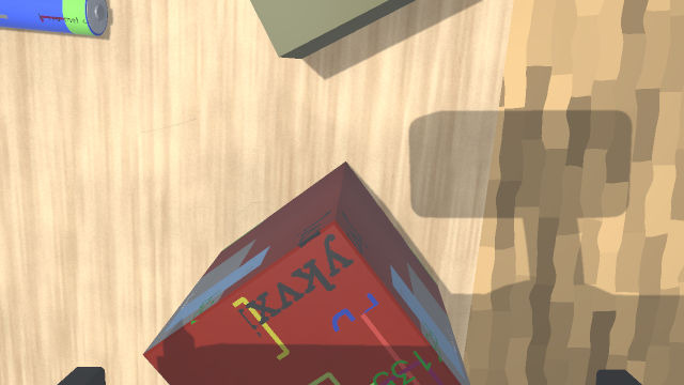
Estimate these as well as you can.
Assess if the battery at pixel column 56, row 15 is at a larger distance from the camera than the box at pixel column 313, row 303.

Yes.

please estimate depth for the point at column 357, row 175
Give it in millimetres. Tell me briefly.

Roughly 229 mm from the viewpoint.

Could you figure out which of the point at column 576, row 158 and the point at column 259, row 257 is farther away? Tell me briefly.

The point at column 576, row 158, by depth.

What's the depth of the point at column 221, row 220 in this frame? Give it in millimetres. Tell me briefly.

Approximately 237 mm.

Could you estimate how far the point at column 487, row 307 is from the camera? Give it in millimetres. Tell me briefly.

Approximately 242 mm.

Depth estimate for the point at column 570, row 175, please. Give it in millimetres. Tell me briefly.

Its depth is about 226 mm.

